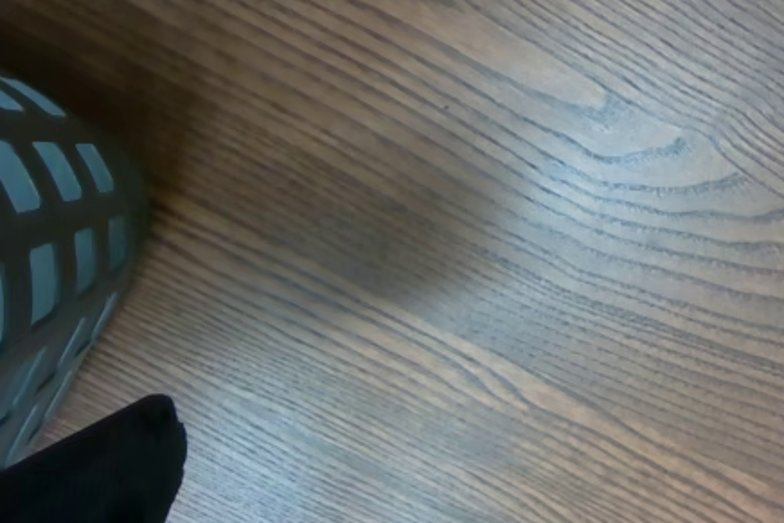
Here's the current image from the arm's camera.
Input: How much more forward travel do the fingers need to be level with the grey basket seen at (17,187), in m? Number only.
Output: 0.055
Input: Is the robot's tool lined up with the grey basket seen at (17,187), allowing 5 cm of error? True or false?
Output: False.
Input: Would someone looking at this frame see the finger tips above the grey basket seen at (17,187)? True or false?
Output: False.
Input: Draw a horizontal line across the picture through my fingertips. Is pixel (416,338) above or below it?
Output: Above.
